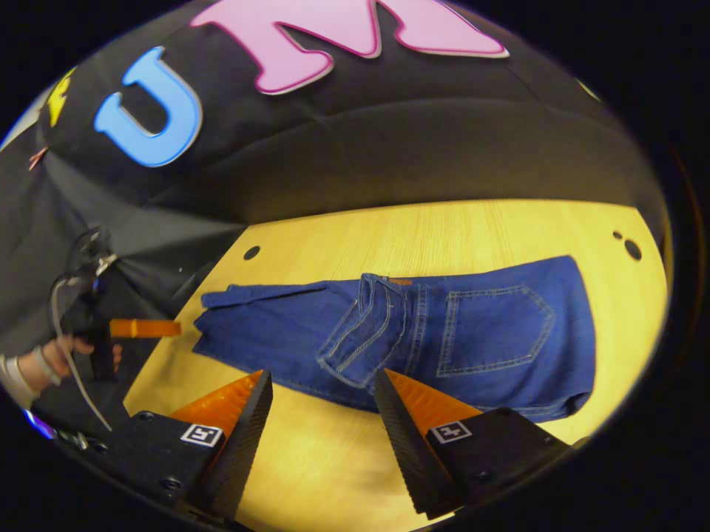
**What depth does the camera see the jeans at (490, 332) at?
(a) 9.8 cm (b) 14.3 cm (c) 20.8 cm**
(c) 20.8 cm

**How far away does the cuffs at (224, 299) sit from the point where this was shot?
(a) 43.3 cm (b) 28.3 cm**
(a) 43.3 cm

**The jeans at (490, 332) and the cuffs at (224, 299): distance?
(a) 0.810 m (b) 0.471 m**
(b) 0.471 m

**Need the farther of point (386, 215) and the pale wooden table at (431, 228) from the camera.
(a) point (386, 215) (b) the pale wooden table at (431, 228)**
(a) point (386, 215)

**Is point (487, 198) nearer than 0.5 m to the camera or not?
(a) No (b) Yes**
(b) Yes

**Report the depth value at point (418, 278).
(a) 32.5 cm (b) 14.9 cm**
(a) 32.5 cm

